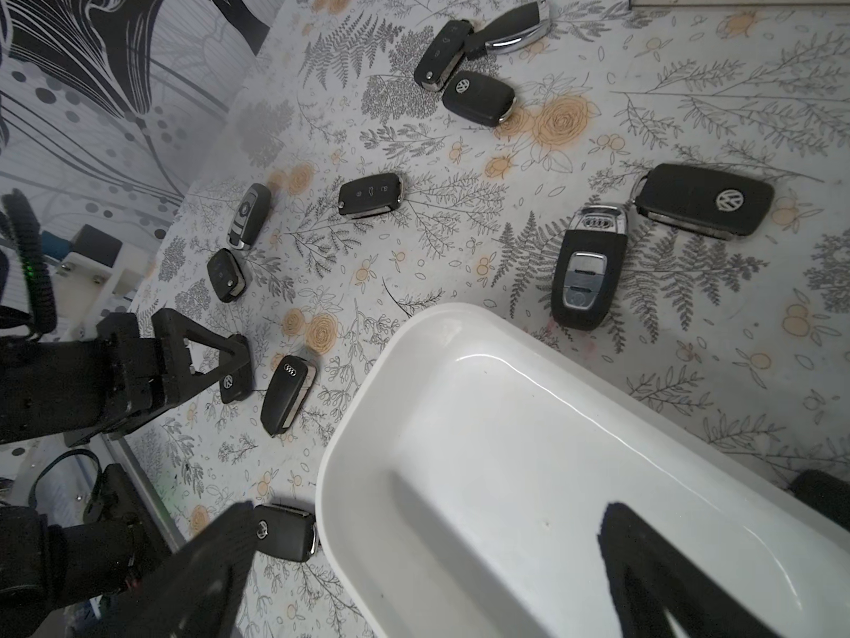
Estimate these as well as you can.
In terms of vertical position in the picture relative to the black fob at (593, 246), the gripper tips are further down.
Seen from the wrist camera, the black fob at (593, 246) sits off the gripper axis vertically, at 2.3cm up.
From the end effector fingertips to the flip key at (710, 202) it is 23.0cm.
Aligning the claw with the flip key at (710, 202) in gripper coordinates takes 16.3cm right and 5.2cm up.
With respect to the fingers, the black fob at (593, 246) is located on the right.
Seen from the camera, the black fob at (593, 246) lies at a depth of 23.2cm.
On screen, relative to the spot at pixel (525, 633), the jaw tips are higher.
